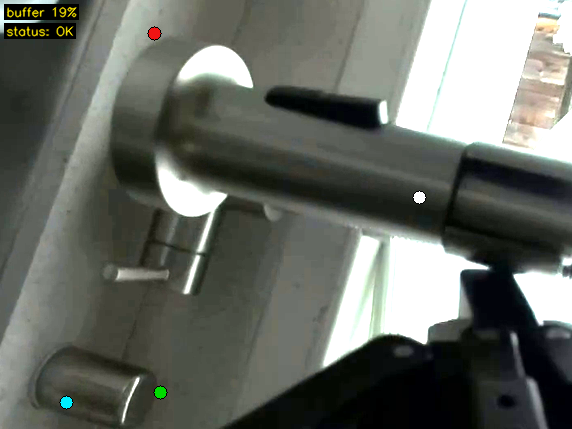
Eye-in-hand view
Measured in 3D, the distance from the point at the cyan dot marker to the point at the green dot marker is 75 millimetres.
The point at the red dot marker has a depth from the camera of 454 millimetres.
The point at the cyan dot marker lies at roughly 432 millimetres from the camera.
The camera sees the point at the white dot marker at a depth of 148 millimetres.
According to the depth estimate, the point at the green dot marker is 486 millimetres from the camera.
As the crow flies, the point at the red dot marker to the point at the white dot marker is 355 millimetres.
